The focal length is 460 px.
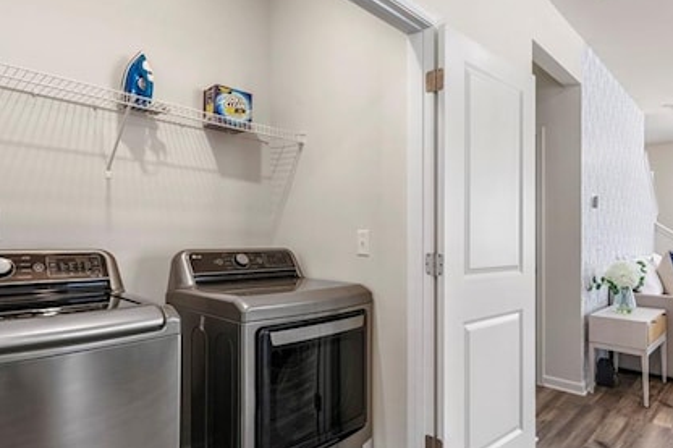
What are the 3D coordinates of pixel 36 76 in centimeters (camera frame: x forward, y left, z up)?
(193, 111, 55)

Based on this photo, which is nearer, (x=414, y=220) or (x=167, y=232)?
(x=414, y=220)

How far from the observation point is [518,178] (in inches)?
82.2

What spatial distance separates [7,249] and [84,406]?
0.82 m

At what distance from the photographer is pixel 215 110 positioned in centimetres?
234

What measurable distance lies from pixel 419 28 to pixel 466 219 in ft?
2.51

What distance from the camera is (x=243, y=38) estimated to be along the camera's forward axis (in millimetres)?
2617

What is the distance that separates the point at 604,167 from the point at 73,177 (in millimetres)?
3679

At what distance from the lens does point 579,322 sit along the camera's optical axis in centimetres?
310

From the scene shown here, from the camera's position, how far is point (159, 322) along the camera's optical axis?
4.70 feet

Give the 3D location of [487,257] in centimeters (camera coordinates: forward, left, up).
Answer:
(190, -65, -15)

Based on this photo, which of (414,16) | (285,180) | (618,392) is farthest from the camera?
(618,392)

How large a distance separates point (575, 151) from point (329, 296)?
2.35m

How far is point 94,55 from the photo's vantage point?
209 centimetres

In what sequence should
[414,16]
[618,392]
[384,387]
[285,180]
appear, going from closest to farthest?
[414,16]
[384,387]
[285,180]
[618,392]

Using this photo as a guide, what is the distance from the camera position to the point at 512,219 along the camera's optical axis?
204cm

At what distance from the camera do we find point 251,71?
8.70ft

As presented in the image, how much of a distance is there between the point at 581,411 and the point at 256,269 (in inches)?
90.5

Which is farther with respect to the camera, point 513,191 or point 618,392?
point 618,392

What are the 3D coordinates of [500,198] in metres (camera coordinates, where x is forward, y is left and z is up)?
(1.98, -0.74, 0.12)

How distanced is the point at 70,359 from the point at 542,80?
3.32 meters

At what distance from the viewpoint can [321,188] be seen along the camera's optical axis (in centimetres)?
234

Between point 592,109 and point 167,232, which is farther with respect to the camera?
point 592,109
